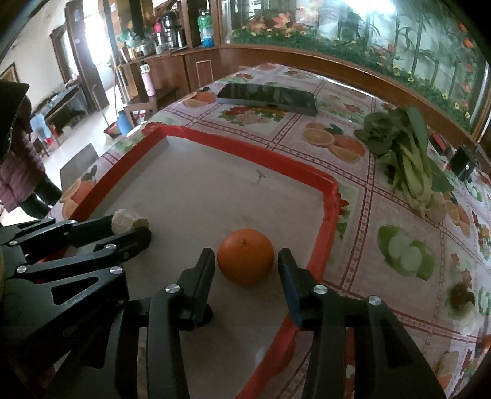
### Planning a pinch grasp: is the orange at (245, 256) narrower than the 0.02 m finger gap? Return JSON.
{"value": false}

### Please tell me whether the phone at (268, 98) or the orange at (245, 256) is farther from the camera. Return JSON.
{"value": "phone"}

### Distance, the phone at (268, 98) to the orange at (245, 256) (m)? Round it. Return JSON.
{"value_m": 0.26}

